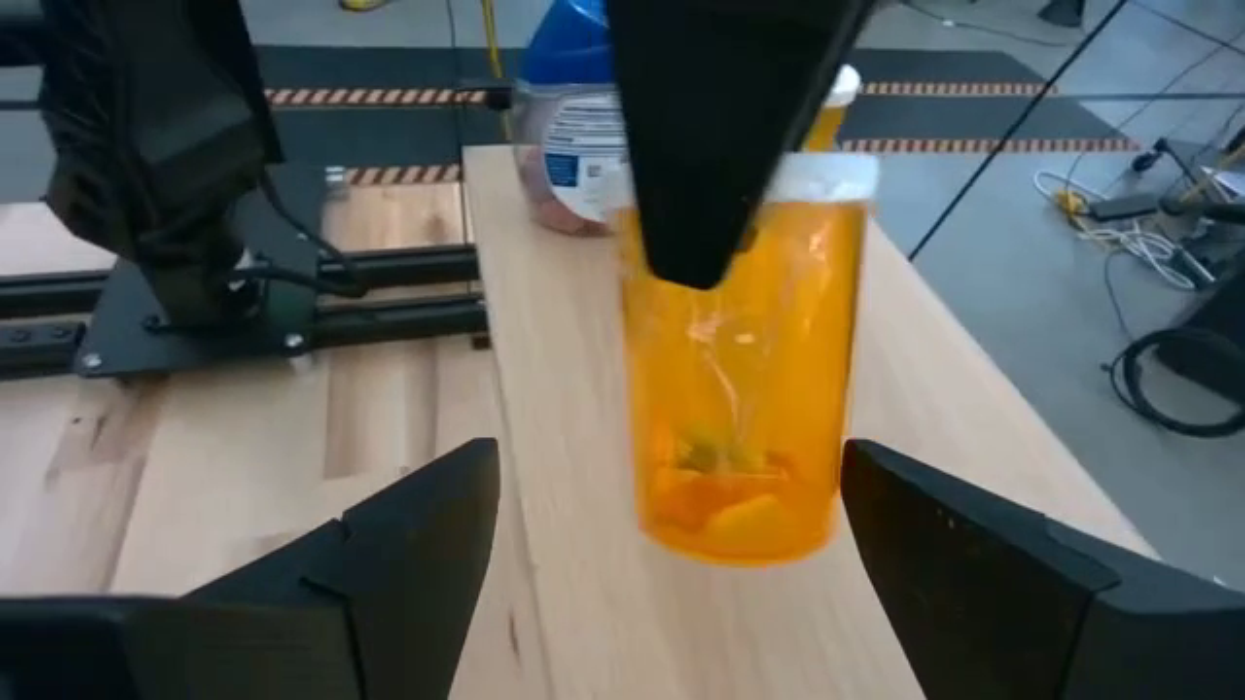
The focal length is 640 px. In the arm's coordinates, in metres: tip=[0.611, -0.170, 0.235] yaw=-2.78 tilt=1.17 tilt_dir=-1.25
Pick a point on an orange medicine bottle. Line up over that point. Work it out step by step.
Orange medicine bottle: pixel (749, 370)
Spot straight below the gripper: (666, 510)
Offset right in the image ~ 0.012 m
Offset up in the image ~ 0.012 m
Image right, in the arm's axes = (cos(yaw), sin(yaw)) = (cos(-2.78), sin(-2.78)) = (-0.935, -0.354)
Image up, in the arm's axes = (-sin(yaw), cos(yaw)) = (0.354, -0.935)
Move = offset right * image right + offset up * image up = 0.012 * (-0.935, -0.354) + 0.012 * (0.354, -0.935) = (-0.007, -0.015) m
Target = tip + move = (0.611, -0.170) + (-0.007, -0.015) = (0.604, -0.185) m
Distance to move = sqrt((-0.007)**2 + (-0.015)**2) = 0.017 m
Already lined up (within 0.02 m)? 0.017 < 0.02, so yes
